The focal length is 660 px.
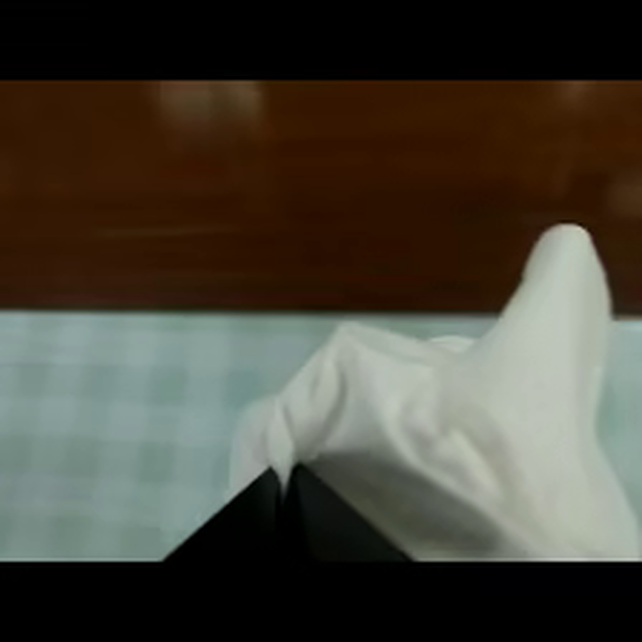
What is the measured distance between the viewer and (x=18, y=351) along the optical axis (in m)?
0.711

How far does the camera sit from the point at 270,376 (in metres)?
0.640

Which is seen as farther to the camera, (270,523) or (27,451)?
(27,451)

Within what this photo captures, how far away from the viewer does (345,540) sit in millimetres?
141

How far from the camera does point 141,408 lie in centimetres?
65.7

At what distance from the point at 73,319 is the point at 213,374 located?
177 millimetres

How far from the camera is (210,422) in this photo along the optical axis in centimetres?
63.5

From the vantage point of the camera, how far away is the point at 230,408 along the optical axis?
2.087ft

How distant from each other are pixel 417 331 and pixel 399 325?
1.8 cm

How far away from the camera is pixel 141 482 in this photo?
0.635 m

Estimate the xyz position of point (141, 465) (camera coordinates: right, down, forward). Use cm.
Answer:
(-13.4, 10.7, 64.4)

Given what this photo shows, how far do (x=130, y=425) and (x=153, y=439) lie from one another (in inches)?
1.21

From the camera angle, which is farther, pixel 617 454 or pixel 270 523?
pixel 617 454

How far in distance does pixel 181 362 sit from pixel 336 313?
0.164 m

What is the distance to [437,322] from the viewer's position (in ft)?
2.039

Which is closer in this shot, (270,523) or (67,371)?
(270,523)

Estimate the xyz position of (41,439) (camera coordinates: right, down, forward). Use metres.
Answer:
(-0.243, 0.085, 0.672)

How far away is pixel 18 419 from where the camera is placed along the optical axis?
0.684 metres

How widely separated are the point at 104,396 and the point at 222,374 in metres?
0.125

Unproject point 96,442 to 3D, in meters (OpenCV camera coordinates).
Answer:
(-0.182, 0.086, 0.655)

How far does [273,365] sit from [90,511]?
0.743ft
